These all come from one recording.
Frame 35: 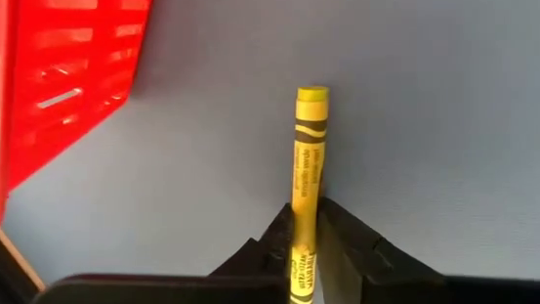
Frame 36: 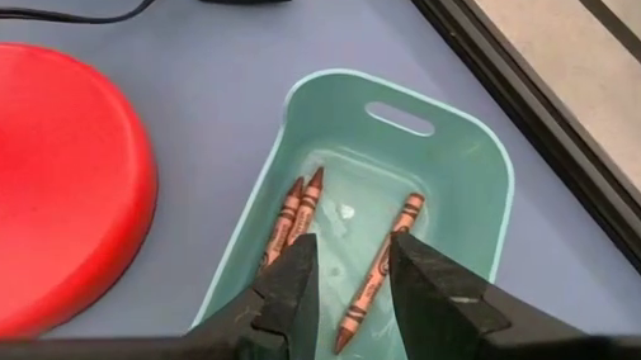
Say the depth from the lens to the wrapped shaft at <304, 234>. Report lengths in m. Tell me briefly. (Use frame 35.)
Around 0.098 m.

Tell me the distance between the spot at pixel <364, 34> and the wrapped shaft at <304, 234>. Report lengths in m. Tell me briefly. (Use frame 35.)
roughly 0.060 m

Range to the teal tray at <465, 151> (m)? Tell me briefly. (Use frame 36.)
About 0.193 m.

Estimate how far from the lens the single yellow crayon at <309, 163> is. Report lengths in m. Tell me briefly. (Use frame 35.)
I'd say 0.094 m.

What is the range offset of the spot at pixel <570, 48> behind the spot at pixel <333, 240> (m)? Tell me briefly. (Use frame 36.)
by 1.099 m

